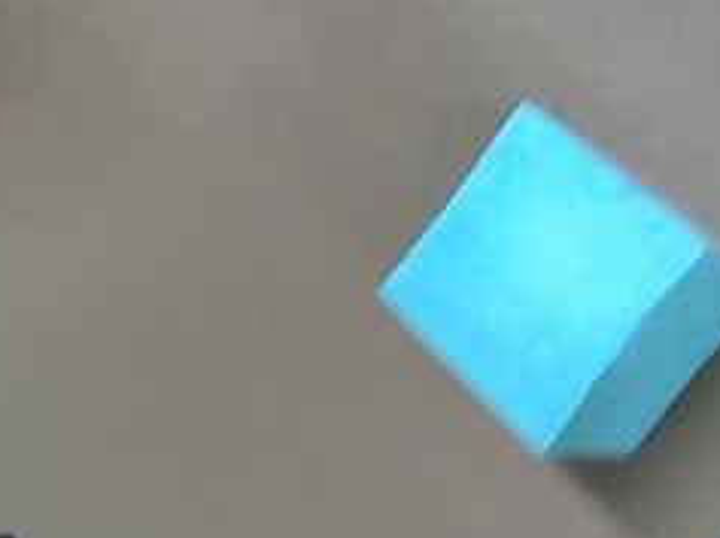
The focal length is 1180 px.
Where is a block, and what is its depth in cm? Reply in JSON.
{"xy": [563, 272], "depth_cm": 27.1}
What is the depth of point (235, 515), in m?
0.368
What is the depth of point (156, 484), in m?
0.385
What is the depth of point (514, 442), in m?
0.332
